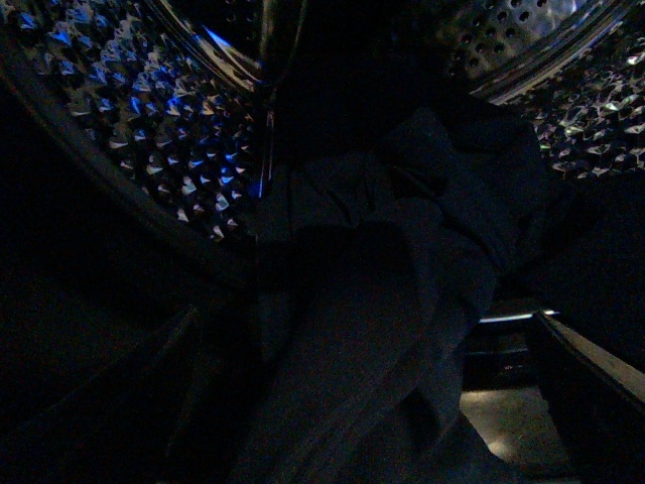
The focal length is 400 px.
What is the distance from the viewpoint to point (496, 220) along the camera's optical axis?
9.12 inches

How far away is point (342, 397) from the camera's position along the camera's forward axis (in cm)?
11.5

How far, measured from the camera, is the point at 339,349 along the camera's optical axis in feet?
0.417

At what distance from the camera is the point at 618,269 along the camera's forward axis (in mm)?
211

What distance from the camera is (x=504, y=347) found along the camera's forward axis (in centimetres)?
21.0

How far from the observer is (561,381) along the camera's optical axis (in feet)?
0.287

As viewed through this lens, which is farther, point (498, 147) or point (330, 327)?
point (498, 147)

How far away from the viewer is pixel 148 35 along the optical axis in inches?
13.32

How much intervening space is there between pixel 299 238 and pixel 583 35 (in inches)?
13.90

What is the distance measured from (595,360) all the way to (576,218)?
0.206 metres

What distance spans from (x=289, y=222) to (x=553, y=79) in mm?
334

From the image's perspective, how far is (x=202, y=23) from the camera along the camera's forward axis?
409 millimetres

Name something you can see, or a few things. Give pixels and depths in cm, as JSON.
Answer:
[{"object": "clothes", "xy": [403, 263], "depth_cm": 15.9}]

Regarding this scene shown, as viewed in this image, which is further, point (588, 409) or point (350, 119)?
point (350, 119)

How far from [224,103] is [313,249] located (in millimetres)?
250

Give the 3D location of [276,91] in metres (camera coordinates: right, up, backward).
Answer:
(-0.052, 0.181, -0.463)

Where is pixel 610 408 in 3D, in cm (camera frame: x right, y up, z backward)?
(5.4, -3.0, -7.5)

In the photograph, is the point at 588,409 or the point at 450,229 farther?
the point at 450,229
